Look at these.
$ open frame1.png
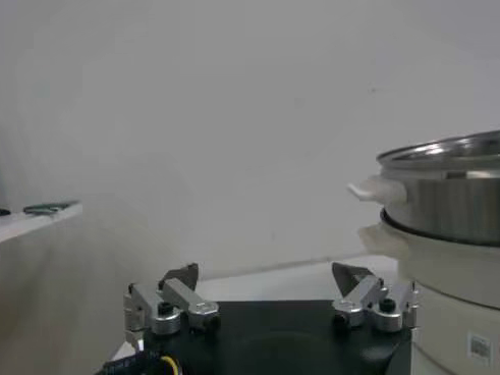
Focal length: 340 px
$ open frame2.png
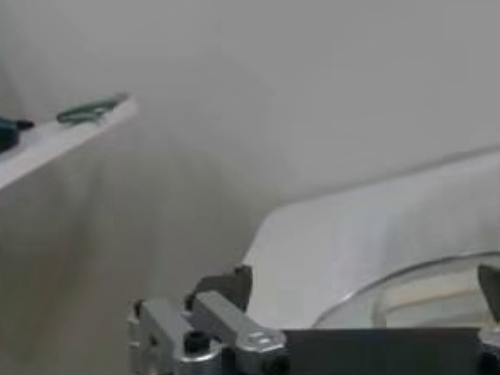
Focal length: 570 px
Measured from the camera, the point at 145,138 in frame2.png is 832mm away.
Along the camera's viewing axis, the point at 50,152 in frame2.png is 543mm out.
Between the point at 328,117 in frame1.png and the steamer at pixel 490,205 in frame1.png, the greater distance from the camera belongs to the point at 328,117 in frame1.png.
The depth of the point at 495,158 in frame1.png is 259mm.
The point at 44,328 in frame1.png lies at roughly 754mm from the camera.
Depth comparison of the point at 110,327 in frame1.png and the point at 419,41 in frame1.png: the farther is the point at 110,327 in frame1.png.
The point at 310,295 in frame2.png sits 543mm from the camera.
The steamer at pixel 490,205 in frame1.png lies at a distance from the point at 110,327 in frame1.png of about 757mm.
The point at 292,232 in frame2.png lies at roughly 692mm from the camera.
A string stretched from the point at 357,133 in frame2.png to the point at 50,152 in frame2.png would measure 380mm.
